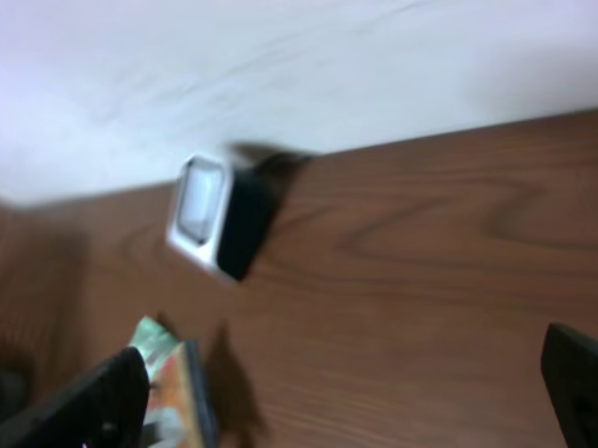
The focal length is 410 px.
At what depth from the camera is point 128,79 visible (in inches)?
15.81

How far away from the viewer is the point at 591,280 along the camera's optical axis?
259 mm

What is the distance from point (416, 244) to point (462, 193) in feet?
0.194

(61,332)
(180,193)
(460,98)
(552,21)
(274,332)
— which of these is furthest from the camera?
(61,332)

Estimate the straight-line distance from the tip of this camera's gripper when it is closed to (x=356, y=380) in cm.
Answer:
26.3

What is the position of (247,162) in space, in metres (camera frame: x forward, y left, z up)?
(0.516, 0.064, 0.078)

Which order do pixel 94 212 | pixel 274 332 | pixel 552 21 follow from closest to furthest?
1. pixel 552 21
2. pixel 274 332
3. pixel 94 212

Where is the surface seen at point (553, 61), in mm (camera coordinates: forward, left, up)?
(269, -180, 115)

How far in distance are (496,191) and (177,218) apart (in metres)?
0.324

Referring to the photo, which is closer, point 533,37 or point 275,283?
point 533,37

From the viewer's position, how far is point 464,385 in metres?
0.285

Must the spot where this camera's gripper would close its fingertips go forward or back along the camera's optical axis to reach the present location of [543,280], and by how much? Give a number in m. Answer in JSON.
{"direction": "forward", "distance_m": 0.183}

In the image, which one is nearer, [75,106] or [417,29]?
[417,29]

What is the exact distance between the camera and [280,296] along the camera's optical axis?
16.42 inches

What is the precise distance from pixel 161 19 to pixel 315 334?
29.3cm

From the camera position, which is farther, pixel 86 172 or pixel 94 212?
pixel 94 212

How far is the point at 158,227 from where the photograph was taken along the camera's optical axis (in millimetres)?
596

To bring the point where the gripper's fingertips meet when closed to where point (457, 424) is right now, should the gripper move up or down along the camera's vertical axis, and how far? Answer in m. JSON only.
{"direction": "down", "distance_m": 0.109}

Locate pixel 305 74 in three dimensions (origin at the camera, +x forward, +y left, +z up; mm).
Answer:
(340, -6, 126)

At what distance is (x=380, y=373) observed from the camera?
325mm

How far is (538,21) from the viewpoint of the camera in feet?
0.804

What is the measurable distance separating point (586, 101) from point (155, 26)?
1.125 ft

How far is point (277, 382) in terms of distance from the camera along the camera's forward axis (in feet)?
1.254

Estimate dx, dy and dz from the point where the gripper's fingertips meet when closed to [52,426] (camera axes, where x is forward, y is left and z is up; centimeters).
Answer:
(-2.5, 4.8, 0.1)

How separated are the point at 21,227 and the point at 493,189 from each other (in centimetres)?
95.9

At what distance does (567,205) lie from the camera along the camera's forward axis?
28.5 cm

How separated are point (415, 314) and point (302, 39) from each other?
0.234 m
